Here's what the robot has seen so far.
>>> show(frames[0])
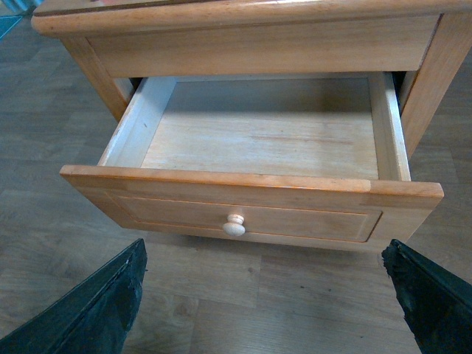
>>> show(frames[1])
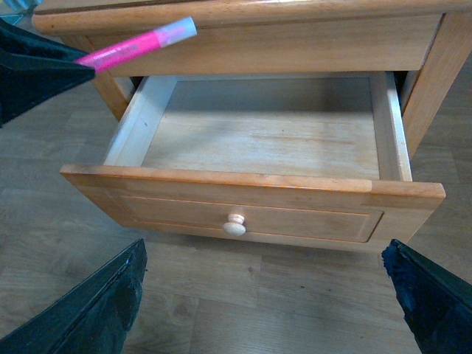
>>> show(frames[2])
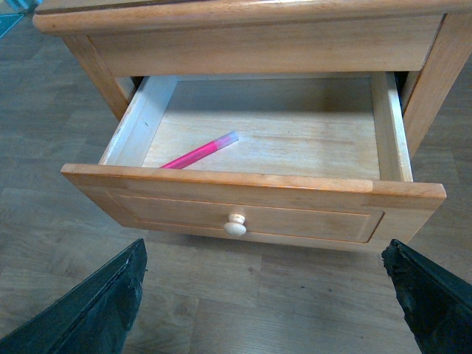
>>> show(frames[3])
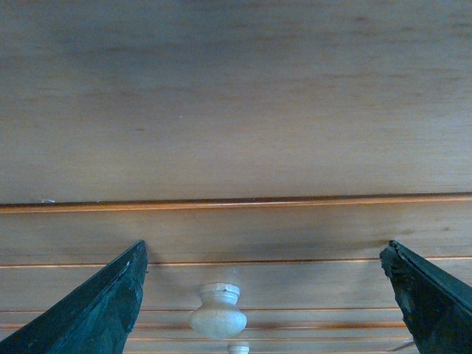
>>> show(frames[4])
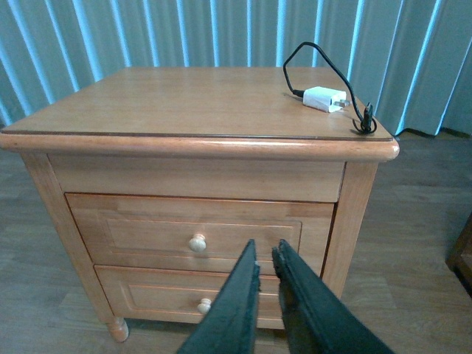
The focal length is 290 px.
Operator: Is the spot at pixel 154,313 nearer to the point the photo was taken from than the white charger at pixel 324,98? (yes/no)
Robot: No.
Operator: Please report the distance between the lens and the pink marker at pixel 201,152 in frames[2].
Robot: 0.425 meters.
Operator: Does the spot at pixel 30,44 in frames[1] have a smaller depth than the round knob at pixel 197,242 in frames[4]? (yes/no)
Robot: Yes.
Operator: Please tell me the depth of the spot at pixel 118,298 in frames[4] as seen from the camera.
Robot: 0.534 meters.
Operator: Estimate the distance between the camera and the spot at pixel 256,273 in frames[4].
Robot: 0.085 meters.
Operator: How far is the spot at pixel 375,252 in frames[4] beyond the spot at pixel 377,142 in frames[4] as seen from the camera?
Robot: 0.509 meters.
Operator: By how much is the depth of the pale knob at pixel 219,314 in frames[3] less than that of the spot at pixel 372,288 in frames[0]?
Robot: 0.450 meters.
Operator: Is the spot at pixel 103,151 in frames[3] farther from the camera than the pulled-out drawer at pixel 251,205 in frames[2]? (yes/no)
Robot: No.
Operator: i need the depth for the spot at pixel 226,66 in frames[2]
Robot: 0.345 meters.
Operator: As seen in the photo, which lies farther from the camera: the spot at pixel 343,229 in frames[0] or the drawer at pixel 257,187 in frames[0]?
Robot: The spot at pixel 343,229 in frames[0].
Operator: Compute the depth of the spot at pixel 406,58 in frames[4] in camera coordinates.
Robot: 1.267 meters.
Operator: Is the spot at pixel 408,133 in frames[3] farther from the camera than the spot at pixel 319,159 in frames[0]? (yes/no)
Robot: No.
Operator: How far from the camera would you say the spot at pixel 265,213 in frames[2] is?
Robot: 0.304 meters.
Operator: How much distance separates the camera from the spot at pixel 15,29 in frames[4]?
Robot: 1.269 meters.
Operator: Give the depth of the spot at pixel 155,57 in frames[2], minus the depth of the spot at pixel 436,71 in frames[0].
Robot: 0.047 meters.
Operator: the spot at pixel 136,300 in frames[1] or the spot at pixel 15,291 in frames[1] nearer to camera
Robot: The spot at pixel 136,300 in frames[1].
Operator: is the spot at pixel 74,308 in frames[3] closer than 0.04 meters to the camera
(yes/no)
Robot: No.
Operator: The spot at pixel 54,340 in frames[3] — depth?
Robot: 0.059 meters.
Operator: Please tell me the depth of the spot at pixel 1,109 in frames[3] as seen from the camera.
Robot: 0.061 meters.
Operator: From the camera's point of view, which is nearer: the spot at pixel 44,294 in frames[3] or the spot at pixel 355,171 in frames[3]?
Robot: The spot at pixel 355,171 in frames[3].
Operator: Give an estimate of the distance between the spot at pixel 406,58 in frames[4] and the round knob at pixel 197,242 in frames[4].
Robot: 1.323 meters.
